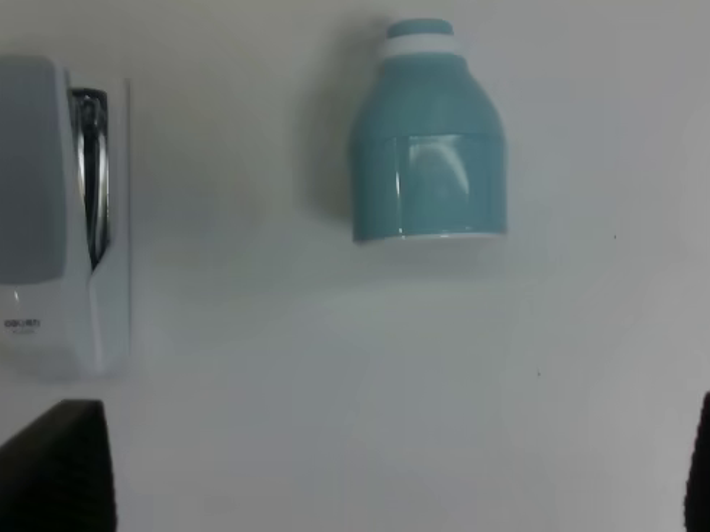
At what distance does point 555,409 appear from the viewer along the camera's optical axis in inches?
15.32

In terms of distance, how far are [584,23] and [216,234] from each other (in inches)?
7.80

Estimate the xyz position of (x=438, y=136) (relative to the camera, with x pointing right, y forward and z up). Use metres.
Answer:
(0.030, 0.315, 0.047)

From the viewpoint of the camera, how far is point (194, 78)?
0.422 m

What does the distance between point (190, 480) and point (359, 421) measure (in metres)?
0.083

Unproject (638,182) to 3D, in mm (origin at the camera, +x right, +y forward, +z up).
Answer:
(128, 390, 38)

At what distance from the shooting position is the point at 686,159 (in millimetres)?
388

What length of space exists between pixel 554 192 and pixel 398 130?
110 millimetres

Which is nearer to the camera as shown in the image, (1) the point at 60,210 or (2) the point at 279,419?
(1) the point at 60,210

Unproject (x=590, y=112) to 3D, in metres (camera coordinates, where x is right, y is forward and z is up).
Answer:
(0.108, 0.395, 0.070)

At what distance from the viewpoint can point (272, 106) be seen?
0.416 m

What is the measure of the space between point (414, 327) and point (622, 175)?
117 mm

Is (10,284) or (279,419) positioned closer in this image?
(10,284)

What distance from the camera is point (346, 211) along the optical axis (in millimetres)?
407

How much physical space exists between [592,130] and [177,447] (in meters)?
0.241

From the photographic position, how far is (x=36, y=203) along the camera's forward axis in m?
0.347

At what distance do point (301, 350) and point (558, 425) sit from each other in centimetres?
12.1

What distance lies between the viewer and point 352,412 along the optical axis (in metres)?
0.402

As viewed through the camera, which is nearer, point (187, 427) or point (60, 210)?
point (60, 210)

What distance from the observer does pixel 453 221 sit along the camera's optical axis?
0.314 m

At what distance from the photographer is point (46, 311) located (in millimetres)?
354
